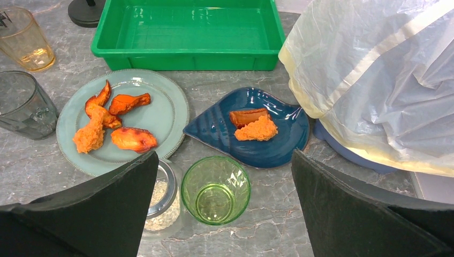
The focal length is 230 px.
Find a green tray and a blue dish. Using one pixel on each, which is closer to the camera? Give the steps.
Green tray: at (163, 35), depth ≈ 53.4 cm
Blue dish: at (264, 155), depth ≈ 38.6 cm
Comparison: 38.6 < 53.4
Closer to the camera: blue dish
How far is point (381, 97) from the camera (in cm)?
24.8
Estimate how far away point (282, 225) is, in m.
0.345
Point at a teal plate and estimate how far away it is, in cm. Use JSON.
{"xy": [161, 117], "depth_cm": 41.4}
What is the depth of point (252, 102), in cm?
42.3
